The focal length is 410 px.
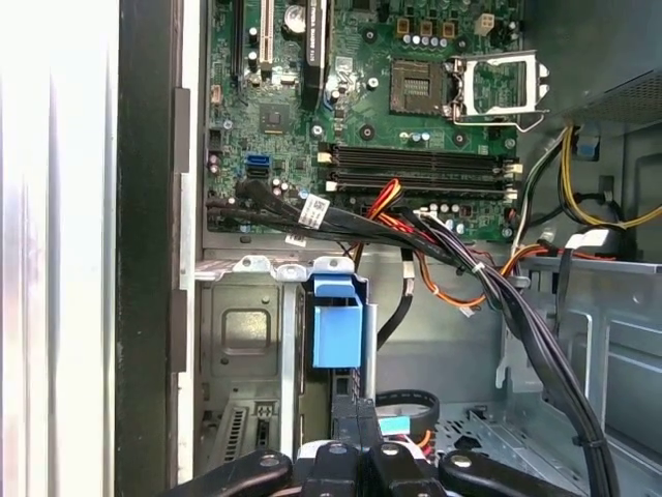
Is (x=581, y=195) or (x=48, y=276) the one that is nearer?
(x=48, y=276)

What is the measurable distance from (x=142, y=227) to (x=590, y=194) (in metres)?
0.360

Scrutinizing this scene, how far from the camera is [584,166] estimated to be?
1.153 ft

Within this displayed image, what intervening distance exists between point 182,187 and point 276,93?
179mm

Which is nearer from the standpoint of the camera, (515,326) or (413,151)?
(515,326)

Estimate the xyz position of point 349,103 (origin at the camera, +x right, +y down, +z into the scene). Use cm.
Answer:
(1.5, -11.5, 31.4)

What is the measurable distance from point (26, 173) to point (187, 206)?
0.054 meters

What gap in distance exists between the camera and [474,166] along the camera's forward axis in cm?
32.1

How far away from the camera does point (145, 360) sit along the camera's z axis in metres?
0.149

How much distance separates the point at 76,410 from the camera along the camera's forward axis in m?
0.146

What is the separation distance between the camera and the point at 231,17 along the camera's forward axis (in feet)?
0.982

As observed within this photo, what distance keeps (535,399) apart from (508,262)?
105 mm

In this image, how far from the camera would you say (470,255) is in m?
0.263

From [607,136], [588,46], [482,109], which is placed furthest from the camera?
[607,136]

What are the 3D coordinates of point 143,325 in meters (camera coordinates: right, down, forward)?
(-0.067, 0.026, 0.148)

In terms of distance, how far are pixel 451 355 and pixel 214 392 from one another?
0.197 meters

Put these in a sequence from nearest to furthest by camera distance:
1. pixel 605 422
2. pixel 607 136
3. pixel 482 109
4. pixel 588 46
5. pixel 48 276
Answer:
1. pixel 48 276
2. pixel 605 422
3. pixel 588 46
4. pixel 482 109
5. pixel 607 136

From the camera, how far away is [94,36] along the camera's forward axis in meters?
0.143

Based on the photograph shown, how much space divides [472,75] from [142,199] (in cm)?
27.7

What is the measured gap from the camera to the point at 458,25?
322mm

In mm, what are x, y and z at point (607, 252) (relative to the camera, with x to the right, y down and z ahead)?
(183, -1, 267)

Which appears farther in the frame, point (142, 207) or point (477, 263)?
point (477, 263)

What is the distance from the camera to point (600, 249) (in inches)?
10.30
